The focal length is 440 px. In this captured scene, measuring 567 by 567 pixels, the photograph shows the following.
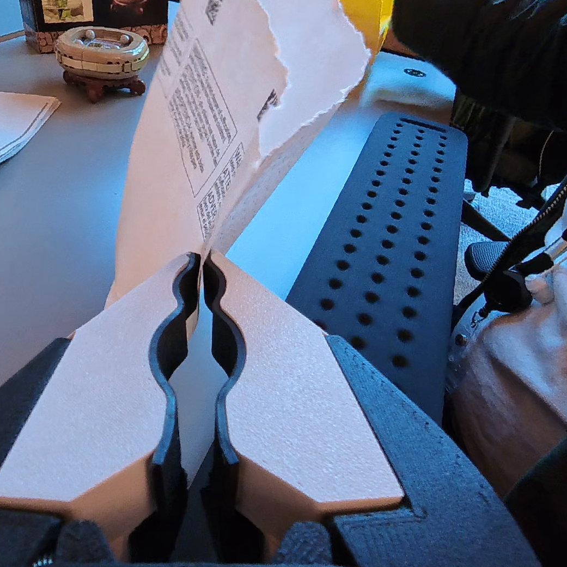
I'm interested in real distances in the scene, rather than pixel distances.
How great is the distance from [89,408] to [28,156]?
1.227 ft

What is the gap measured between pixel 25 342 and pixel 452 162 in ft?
1.378

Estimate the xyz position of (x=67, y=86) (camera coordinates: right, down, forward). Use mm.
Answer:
(-255, -229, 479)

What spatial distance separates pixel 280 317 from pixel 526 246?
14.80 inches

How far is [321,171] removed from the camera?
446 mm

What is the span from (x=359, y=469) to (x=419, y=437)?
1.3 cm

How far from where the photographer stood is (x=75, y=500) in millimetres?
59

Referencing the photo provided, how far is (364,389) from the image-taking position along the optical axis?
0.283 ft

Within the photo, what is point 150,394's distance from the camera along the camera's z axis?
0.078m

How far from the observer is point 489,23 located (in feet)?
1.850

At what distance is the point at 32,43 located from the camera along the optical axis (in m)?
0.543

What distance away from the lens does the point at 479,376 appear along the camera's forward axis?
1.155 ft

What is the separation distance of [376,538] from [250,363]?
3.8 cm

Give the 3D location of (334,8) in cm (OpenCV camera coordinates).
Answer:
(1.1, -7.1, 12.1)

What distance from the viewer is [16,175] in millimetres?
335

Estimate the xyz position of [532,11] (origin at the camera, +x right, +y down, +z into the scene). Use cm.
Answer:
(26.0, -29.6, 54.7)

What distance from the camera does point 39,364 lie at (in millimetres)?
81

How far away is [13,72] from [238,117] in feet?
1.675
